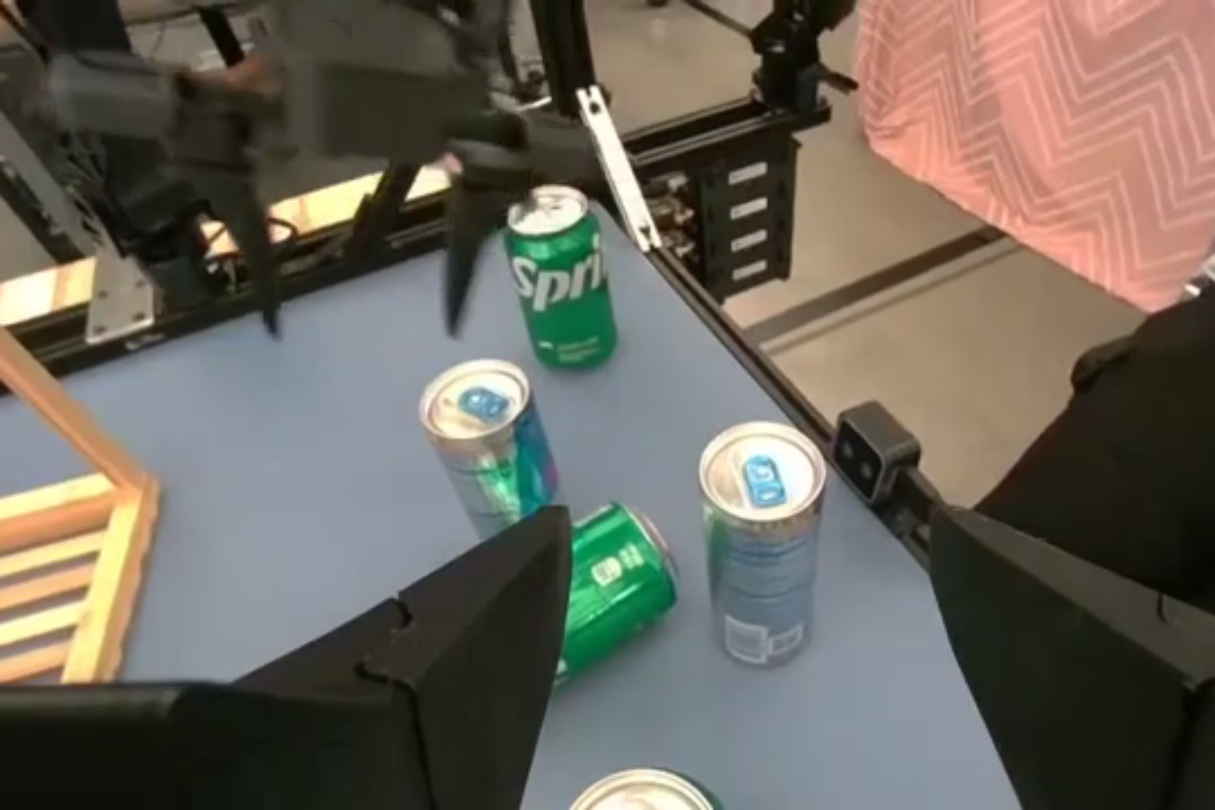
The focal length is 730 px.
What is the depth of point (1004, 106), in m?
2.150
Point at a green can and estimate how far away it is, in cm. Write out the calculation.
Location: (554, 232)
Edges: (516, 284), (603, 271)
Size in pixels = sqrt((603 - 516)^2 + (284 - 271)^2) = 88 px
Actual size: about 6.0 cm
Depth = focal length * actual size / size in pixels = 730 * 6.0 / 88 = 49.8 cm
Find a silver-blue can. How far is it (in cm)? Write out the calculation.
Location: (763, 471)
Edges: (707, 544), (817, 544)
Size in pixels = 817 - 707 = 110 px
Actual size: about 4.8 cm
Depth = focal length * actual size / size in pixels = 730 * 4.8 / 110 = 31.9 cm
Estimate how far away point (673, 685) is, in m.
0.386
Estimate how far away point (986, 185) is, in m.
2.328
